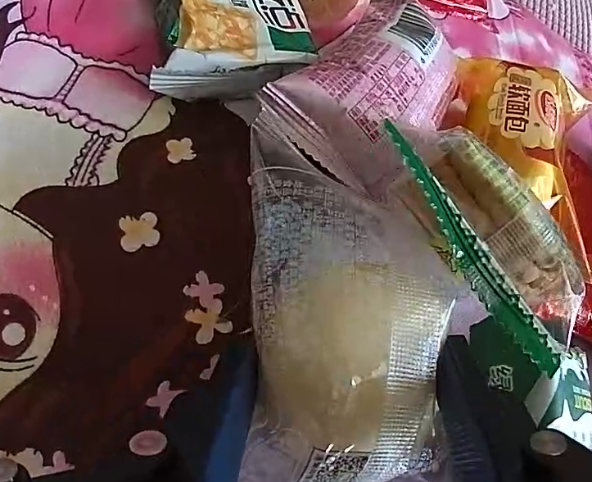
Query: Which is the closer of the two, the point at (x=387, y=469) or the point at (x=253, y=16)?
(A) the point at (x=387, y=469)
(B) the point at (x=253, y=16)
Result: A
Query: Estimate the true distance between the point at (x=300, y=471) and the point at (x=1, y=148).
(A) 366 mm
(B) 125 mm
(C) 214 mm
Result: B
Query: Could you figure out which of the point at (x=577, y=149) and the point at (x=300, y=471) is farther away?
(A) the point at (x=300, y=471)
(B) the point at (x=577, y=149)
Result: B
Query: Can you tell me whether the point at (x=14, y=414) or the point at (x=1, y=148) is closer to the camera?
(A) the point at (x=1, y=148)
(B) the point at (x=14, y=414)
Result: B
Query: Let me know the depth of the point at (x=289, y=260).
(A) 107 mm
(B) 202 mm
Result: A
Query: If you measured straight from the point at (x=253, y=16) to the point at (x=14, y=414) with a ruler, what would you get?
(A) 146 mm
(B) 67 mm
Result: A
